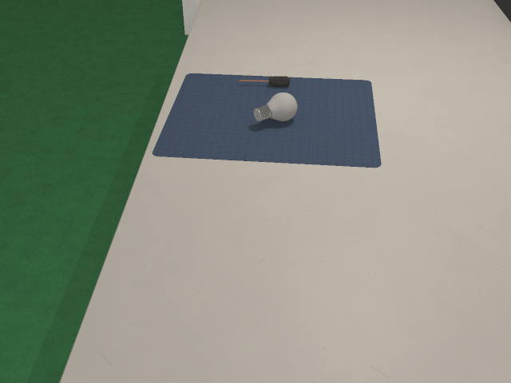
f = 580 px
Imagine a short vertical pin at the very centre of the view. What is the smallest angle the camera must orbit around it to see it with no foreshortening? Approx. 37 deg.
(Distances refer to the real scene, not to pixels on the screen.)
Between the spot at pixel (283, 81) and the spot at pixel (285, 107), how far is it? Approx. 16 cm.
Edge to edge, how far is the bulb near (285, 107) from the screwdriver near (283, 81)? Approx. 10 cm.
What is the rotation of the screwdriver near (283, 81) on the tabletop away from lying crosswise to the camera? Approx. 4 deg.
